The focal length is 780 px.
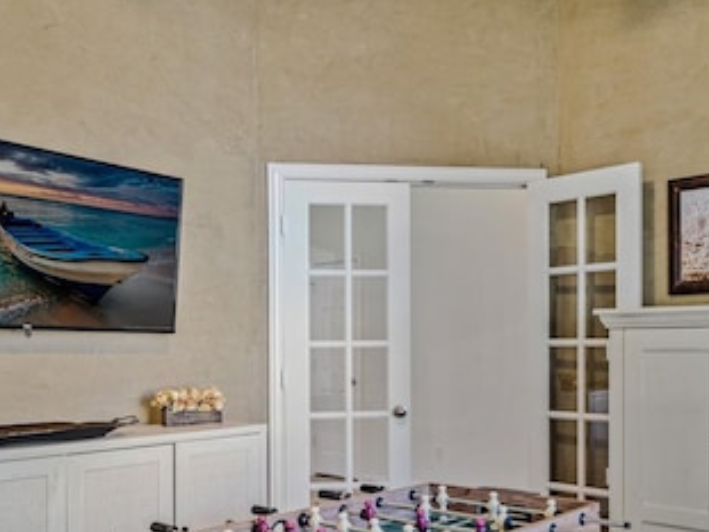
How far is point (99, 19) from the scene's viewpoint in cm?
347

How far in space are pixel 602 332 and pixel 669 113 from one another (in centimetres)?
107

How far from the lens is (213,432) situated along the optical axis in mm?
3129

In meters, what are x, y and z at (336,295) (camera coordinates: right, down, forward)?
(-0.08, 0.15, 3.90)

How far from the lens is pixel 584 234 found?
149 inches

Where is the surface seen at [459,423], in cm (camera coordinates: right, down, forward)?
(54, 81, 393)

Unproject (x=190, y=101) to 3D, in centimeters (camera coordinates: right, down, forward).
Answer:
(-72, -73, 376)

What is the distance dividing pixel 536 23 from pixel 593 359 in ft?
5.74

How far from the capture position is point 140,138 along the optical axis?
141 inches

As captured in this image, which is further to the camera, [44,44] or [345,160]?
[345,160]

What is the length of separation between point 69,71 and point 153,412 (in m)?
1.41

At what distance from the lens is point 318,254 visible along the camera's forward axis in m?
3.92

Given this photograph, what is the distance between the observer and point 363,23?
405cm

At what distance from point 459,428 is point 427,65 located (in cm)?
184

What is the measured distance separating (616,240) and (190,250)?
198 centimetres

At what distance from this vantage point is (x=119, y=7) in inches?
140

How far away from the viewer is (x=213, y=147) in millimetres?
3824

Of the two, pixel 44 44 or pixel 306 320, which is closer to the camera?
pixel 44 44

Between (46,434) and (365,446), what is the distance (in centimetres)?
156

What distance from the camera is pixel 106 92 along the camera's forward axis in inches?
137
